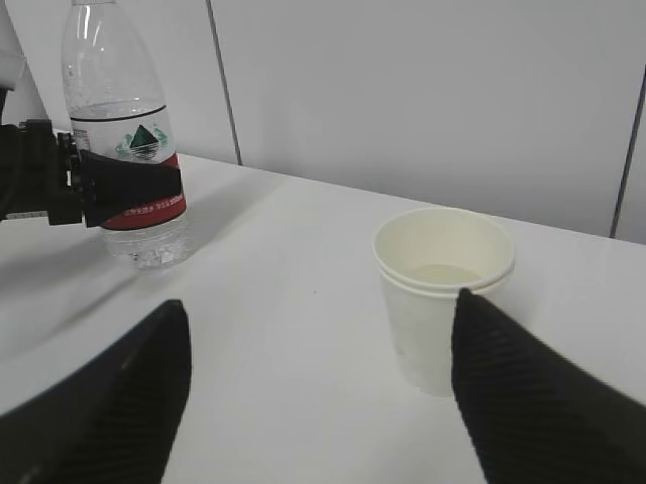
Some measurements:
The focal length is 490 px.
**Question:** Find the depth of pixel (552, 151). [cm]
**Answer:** 41.9 centimetres.

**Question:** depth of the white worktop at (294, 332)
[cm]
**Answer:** It's roughly 34.1 centimetres from the lens.

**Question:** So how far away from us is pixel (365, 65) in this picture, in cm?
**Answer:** Close to 46.6 centimetres.

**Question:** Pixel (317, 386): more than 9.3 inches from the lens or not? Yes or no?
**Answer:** Yes.

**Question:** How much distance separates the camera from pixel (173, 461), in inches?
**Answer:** About 10.5 inches.

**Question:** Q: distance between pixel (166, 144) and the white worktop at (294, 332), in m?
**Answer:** Roughly 0.177 metres in a straight line.

